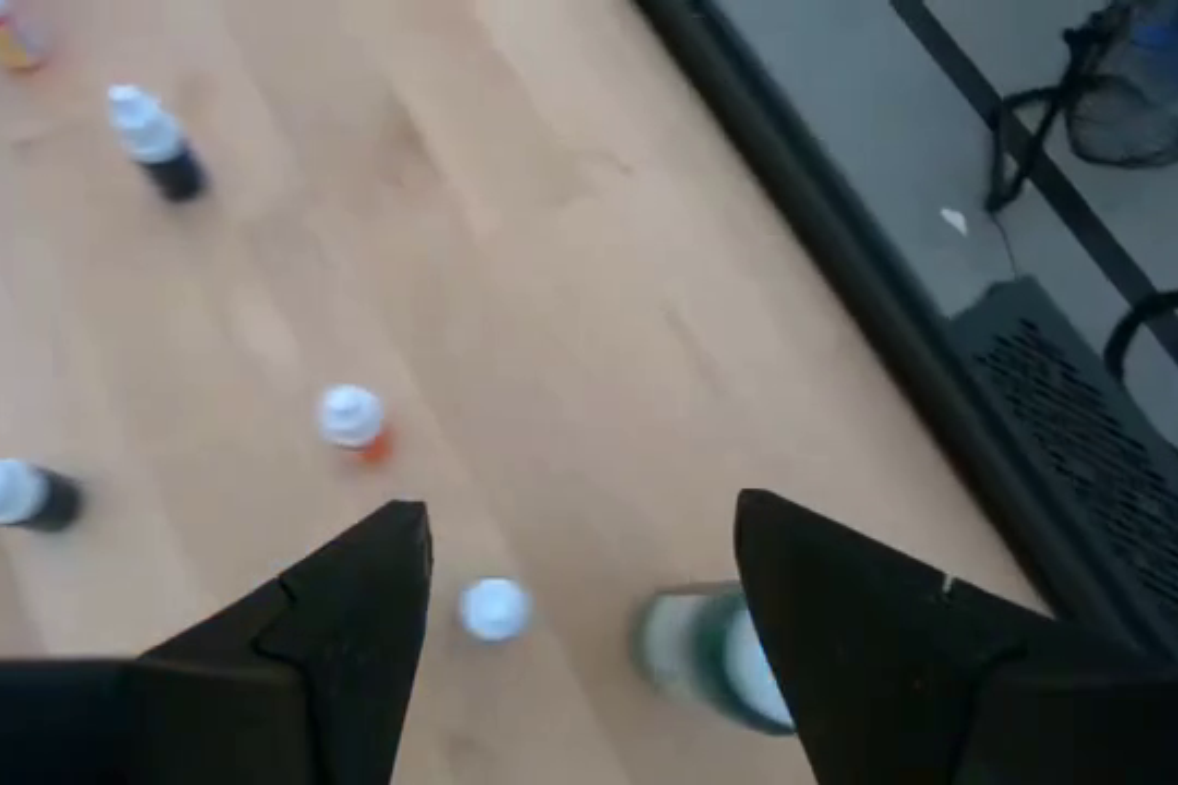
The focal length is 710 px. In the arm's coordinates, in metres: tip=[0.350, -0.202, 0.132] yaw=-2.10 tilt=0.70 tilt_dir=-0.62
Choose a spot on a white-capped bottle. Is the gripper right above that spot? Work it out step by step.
White-capped bottle: at (494, 611)
Where the gripper would land: (522, 585)
Gap right in the picture: about -0.011 m
Gap up in the picture: about -0.010 m
Picture right, in the arm's axes = (cos(yaw), sin(yaw)) = (cos(-2.10), sin(-2.10)) = (-0.505, -0.863)
Picture up, in the arm's axes = (-sin(yaw), cos(yaw)) = (0.863, -0.505)
Move = gap right * picture right + gap up * picture up = -0.011 * (-0.505, -0.863) + (-0.010) * (0.863, -0.505) = (-0.003, 0.015) m
New position = tip + move = (0.350, -0.202) + (-0.003, 0.015) = (0.347, -0.187) m
Distance to move = sqrt((-0.003)^2 + 0.015^2) = 0.015 m
Lined up (within 0.02 m)? 0.015 < 0.02, so yes
